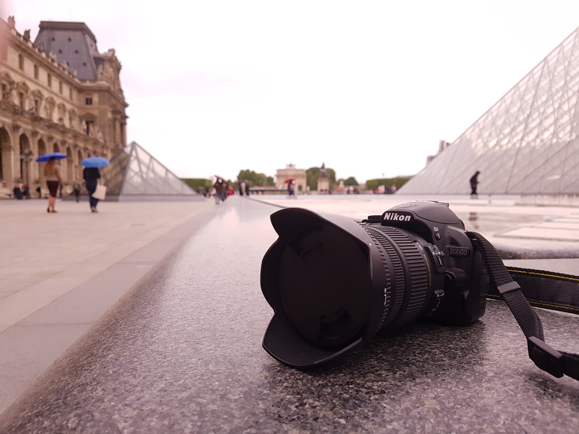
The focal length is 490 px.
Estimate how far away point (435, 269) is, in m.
0.390
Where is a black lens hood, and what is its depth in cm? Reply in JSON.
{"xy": [270, 287], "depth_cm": 36.8}
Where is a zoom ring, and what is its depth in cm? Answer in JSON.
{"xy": [397, 273], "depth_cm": 34.4}
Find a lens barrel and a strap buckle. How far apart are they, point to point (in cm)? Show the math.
Lens barrel: pixel (402, 274), depth ≈ 34.9 cm
Strap buckle: pixel (545, 356), depth ≈ 32.9 cm
Offset across the image ≈ 10.5 cm
Depth offset = 34.9 - 32.9 = 2.0 cm
Distance = sqrt(offset across the image^2 + depth offset^2) = sqrt(10.5^2 + 2.0^2) = 10.7 cm
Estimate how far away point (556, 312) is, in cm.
49.5
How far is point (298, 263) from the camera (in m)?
0.359
